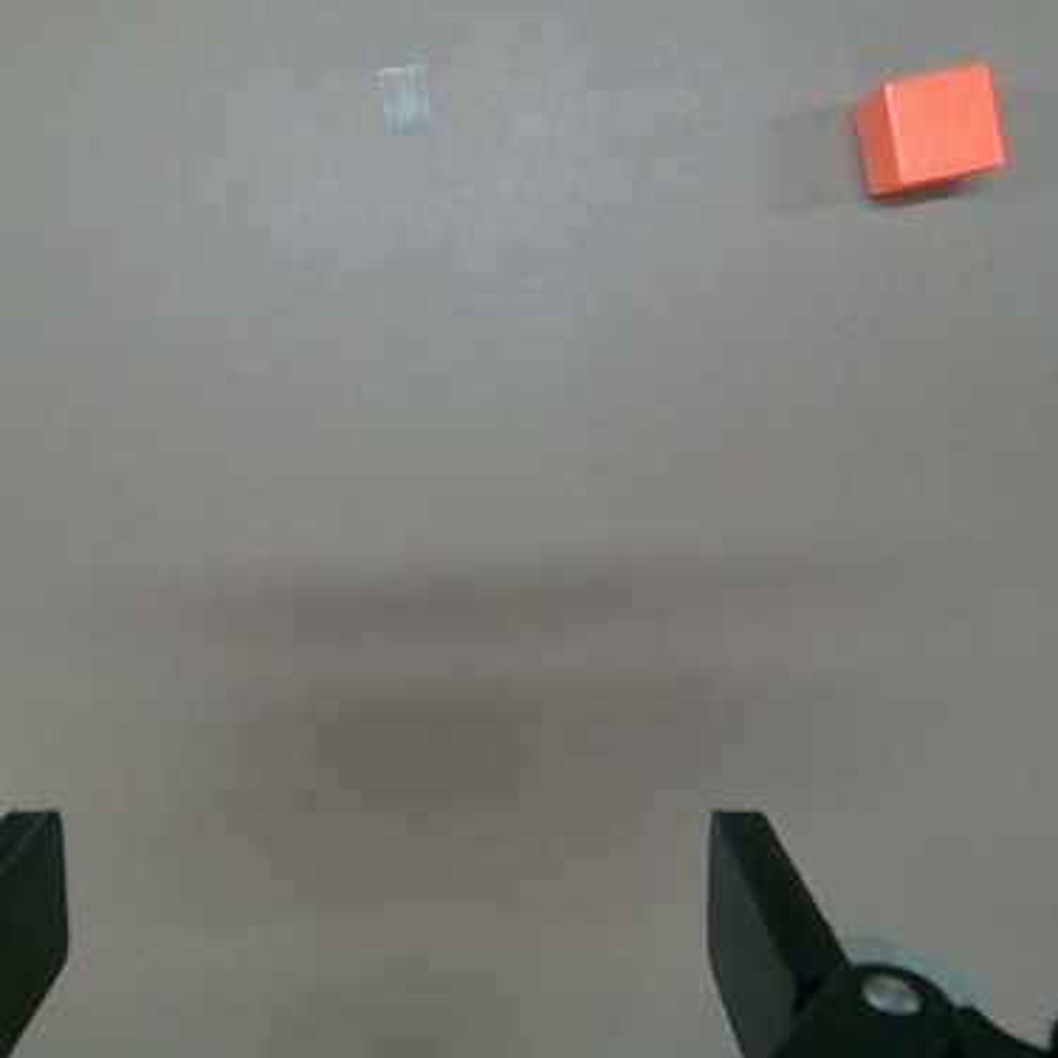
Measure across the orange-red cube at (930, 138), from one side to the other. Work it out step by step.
Physical size: about 5.1 cm
Edges: (917, 73), (939, 181)
Size in pixels = sqrt((939 - 917)^2 + (181 - 73)^2) = 110 px
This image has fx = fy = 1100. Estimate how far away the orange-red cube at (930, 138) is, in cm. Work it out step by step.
Depth = focal length * physical size / size in pixels = 1100 * 5.1 / 110 = 51.0 cm
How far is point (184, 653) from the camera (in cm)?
58.7
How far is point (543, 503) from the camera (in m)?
0.575
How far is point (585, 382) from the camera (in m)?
0.570
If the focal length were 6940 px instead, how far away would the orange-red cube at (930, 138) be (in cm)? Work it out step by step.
Depth = focal length * physical size / size in pixels = 6940 * 5.1 / 110 = 321.8 cm
